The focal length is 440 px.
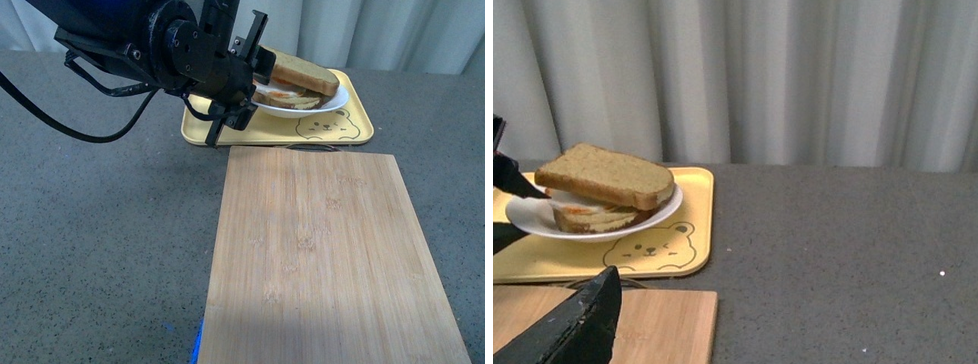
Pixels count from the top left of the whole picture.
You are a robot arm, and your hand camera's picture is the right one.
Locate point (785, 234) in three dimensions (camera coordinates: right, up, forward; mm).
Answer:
(62, -65, 549)

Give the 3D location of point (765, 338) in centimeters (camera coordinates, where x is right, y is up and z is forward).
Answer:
(2.8, -14.7, 41.2)

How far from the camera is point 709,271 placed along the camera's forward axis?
49.5 centimetres

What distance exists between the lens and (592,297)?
0.284 feet

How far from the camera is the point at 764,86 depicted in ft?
2.223

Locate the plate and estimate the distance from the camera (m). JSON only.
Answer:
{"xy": [526, 222], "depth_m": 0.482}

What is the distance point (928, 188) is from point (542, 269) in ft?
1.725

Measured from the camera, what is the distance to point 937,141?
68.4cm

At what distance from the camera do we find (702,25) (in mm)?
610

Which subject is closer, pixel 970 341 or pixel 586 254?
pixel 970 341

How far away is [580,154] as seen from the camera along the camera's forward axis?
54.3 cm

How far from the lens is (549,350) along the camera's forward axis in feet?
0.242

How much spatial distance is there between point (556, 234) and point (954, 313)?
1.356 ft

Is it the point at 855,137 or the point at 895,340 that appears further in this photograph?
the point at 855,137

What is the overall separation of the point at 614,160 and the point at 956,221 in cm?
44.4

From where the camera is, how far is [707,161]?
72.5 cm

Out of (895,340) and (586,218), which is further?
(586,218)

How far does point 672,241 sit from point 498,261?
197 mm
